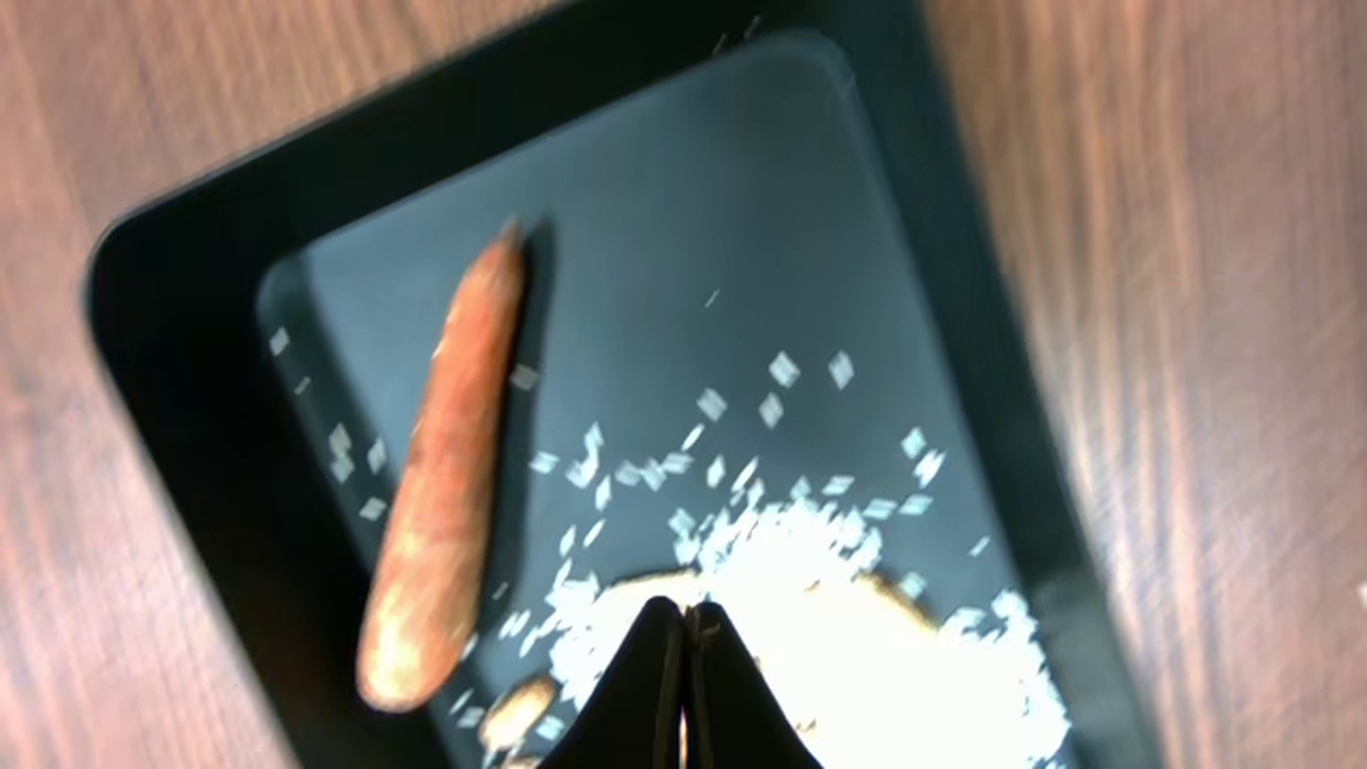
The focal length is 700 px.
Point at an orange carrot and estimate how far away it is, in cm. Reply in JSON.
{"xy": [445, 481], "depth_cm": 17.8}
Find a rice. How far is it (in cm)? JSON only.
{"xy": [855, 622], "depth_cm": 18.0}
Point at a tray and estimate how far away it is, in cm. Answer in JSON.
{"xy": [174, 302], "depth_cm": 16.7}
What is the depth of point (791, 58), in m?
0.162
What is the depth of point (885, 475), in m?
0.173
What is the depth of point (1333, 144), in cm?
14.9
